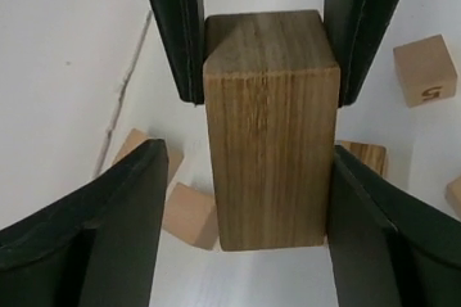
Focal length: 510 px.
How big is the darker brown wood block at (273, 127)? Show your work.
True span: about 6.5 cm
Edge pixels: (268, 12), (280, 246)
Apparent span = sqrt((280 - 268)^2 + (246 - 12)^2) = 234 px
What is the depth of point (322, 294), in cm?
29.0
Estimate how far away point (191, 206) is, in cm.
30.5
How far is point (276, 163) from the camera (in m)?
0.125
